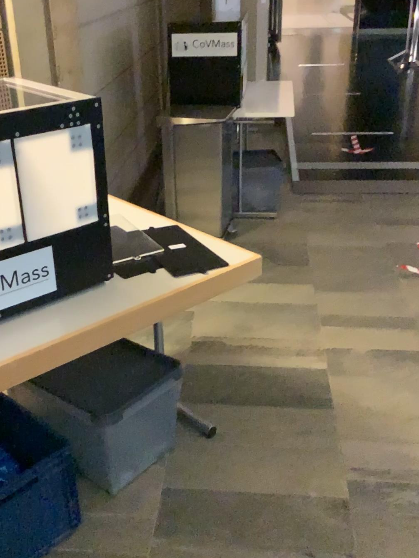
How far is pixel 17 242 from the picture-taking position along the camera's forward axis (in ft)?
5.39

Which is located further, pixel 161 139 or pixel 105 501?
pixel 161 139

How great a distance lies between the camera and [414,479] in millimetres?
2199

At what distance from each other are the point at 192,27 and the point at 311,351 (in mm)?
2338

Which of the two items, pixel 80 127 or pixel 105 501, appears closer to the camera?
pixel 80 127

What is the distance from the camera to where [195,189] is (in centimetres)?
390

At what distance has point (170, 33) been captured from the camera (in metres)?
4.10

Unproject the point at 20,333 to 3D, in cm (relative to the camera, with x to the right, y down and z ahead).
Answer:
(-47, 13, 164)

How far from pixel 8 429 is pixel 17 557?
0.44 meters

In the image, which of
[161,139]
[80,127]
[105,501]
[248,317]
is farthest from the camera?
[161,139]

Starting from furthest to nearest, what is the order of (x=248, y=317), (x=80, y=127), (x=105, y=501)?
(x=248, y=317) > (x=105, y=501) > (x=80, y=127)

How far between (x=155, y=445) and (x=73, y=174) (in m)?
1.05

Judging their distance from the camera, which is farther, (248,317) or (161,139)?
(161,139)

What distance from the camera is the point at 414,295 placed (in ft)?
11.1

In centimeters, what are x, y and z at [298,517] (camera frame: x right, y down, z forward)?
(27, 73, 206)

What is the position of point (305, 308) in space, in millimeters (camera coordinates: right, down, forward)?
(466, 142, 3275)

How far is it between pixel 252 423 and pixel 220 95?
2525 mm

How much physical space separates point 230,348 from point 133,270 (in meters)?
1.12

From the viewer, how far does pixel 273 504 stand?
211cm

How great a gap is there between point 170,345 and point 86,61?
6.80 feet

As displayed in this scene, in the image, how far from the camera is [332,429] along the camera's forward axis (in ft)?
8.01

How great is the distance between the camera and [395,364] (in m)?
2.82

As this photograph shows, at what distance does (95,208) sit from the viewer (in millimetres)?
1793
